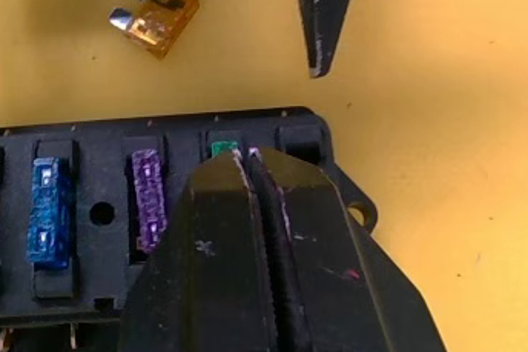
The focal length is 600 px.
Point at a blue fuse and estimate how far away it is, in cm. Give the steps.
Position in the image: (51, 229)
Opposite edges: (47, 268), (55, 159)
Apparent size = sqrt((55 - 47)^2 + (268 - 159)^2) = 109 px
Real size: about 2.1 cm
Distance from the camera = focal length * real size / apparent size = 600 * 2.1 / 109 = 11.6 cm
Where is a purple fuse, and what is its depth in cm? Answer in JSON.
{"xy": [148, 168], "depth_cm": 12.0}
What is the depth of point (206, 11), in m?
0.155
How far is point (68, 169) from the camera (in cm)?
11.9
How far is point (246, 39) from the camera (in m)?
0.152
